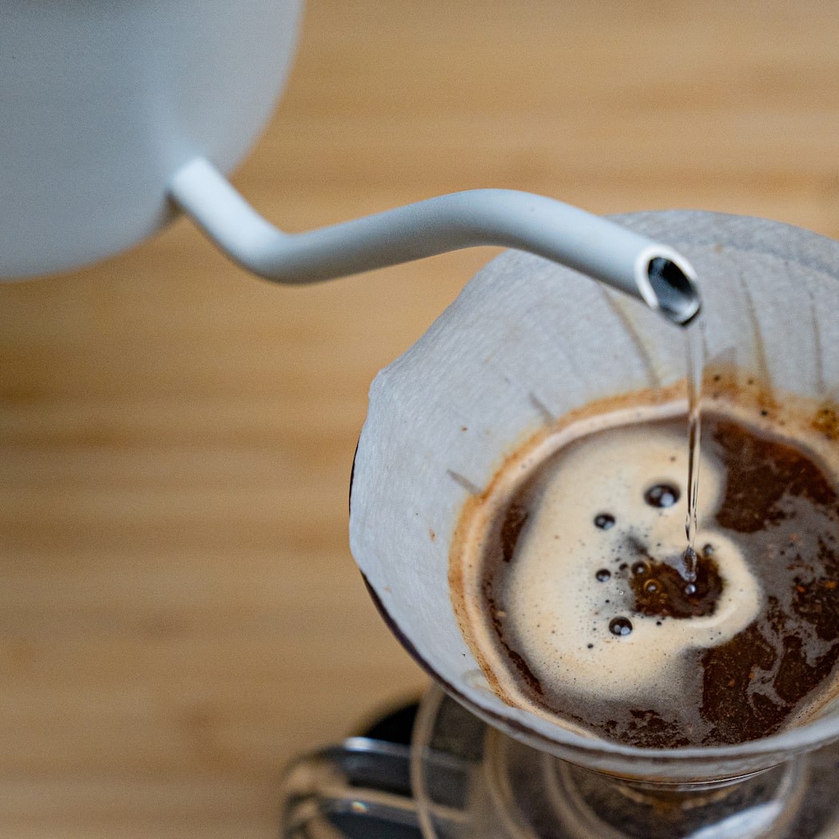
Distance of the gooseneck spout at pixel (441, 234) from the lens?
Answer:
Close to 11.8 in.
